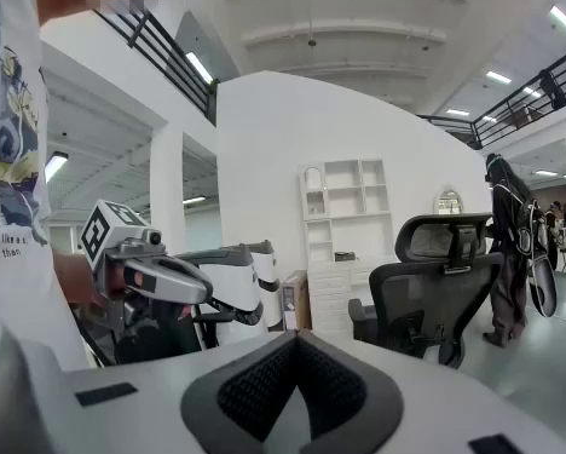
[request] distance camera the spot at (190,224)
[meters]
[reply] 4.589 m
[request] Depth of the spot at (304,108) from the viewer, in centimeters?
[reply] 227.1 cm
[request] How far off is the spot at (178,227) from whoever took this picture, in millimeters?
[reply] 1623 mm
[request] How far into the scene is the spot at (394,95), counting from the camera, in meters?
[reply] 4.540 m
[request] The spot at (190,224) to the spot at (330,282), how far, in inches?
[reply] 165.5 in
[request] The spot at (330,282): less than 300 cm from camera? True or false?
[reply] True
